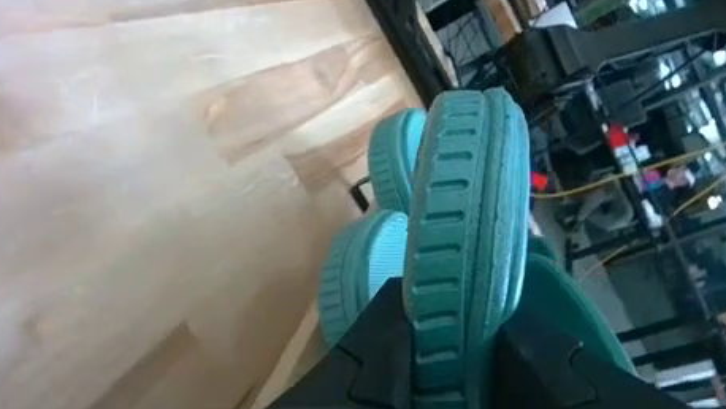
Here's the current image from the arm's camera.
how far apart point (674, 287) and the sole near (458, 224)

507.9 centimeters

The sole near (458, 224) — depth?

8.7 centimeters

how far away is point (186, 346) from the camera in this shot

22.0 centimeters

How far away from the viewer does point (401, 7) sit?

55.2 centimeters

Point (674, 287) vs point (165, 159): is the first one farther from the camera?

yes

